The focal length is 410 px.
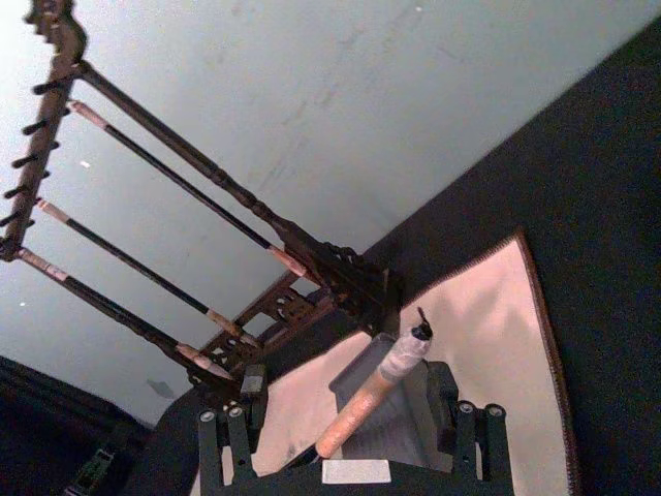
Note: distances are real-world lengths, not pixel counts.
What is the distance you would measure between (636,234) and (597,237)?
22mm

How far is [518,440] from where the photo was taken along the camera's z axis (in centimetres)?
21.2

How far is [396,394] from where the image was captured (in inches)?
9.43

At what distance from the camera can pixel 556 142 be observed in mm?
344

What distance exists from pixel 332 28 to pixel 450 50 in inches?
4.54

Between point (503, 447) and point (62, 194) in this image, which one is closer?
point (503, 447)

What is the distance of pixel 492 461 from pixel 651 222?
187 mm

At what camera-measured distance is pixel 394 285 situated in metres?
0.400

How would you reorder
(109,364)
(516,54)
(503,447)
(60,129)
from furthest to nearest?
(109,364) > (60,129) > (516,54) > (503,447)

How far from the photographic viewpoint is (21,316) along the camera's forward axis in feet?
2.697

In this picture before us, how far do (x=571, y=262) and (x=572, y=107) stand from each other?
0.579 ft

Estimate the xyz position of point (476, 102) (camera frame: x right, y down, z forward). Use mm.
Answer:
(150, -147, 408)

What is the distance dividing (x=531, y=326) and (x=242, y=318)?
0.909ft

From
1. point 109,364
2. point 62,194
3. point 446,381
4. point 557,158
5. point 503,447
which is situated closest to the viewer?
point 503,447

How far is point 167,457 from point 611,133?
77.3cm

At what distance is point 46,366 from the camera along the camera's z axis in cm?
93.9

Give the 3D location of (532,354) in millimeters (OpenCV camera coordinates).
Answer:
(119, 62, 236)

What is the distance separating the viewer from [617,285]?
221 mm

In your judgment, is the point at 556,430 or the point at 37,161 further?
the point at 37,161

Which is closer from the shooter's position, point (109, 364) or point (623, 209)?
point (623, 209)

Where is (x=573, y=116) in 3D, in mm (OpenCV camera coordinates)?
(210, -113, 345)

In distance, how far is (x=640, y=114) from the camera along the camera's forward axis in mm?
284

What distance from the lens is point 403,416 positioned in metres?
0.224
